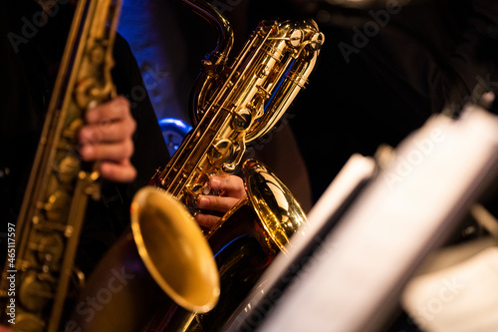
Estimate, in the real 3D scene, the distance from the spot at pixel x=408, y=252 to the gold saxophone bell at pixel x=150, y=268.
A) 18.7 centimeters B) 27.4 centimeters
B
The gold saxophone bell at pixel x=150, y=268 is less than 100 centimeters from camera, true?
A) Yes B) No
A
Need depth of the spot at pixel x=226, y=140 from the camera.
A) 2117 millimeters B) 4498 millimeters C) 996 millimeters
C
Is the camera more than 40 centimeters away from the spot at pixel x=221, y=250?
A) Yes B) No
A
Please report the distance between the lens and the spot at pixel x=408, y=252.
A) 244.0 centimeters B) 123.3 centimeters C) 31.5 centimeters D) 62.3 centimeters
D
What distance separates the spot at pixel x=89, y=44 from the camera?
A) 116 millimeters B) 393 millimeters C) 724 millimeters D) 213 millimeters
C
